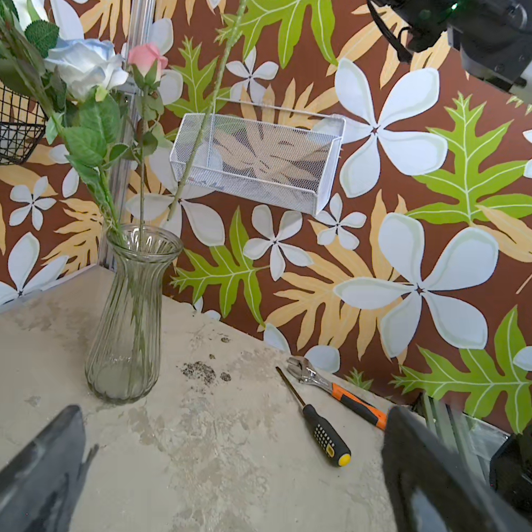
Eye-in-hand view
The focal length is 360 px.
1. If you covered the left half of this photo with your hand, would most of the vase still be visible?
no
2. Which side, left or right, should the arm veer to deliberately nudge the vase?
left
